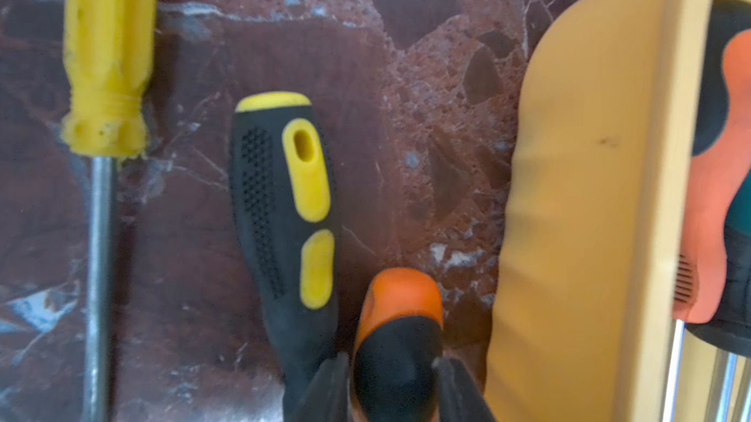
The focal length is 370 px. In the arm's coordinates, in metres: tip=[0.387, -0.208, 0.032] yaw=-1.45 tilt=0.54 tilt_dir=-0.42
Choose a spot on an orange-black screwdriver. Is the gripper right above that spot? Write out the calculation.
Orange-black screwdriver: at (399, 300)
Where the gripper would land: (391, 378)
Error right in the image ≈ 0.003 m
Error up in the image ≈ 0.019 m
Image right, in the arm's axes = (cos(yaw), sin(yaw)) = (cos(-1.45), sin(-1.45)) = (0.121, -0.993)
Image up, in the arm's axes = (-sin(yaw), cos(yaw)) = (0.993, 0.121)
Move = error right · image right + error up · image up = 0.003 · (0.121, -0.993) + 0.019 · (0.993, 0.121) = (0.019, -0.001) m
New position = tip + move = (0.387, -0.208) + (0.019, -0.001) = (0.406, -0.209) m
Length of the move = √(0.019² + (-0.001)²) = 0.019 m
Lined up (within 0.02 m)? 0.019 < 0.02, so yes
